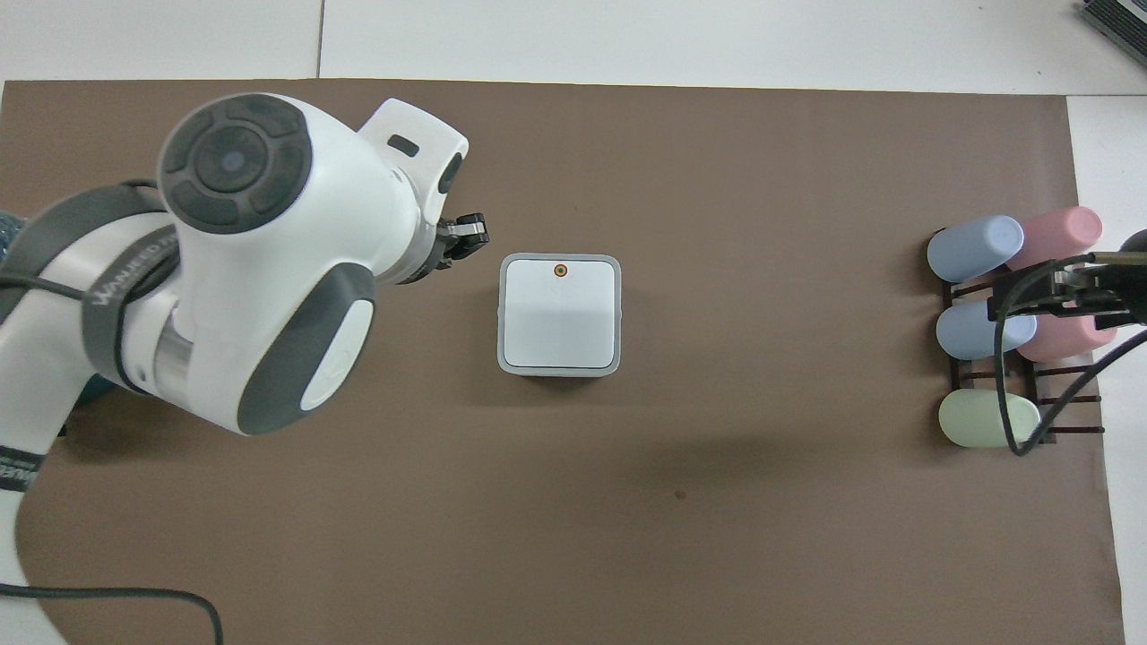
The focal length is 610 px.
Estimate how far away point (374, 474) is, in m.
0.849
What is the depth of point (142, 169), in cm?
90.8
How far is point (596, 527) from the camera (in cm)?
84.6
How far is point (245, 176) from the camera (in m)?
0.277
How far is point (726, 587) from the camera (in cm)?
83.5
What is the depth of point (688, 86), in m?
0.932
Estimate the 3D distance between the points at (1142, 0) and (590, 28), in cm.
80.3
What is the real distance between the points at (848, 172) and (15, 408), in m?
0.958
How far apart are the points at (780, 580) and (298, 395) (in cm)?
73.6
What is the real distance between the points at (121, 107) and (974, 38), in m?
1.308
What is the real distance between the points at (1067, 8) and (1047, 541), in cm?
81.3
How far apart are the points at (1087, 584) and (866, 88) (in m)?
0.766
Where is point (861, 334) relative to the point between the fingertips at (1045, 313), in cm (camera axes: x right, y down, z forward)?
0.7, 2.6, 35.5
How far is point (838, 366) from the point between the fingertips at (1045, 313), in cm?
35.7
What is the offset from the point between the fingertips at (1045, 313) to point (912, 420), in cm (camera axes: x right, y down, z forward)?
6.7, 14.6, 32.9
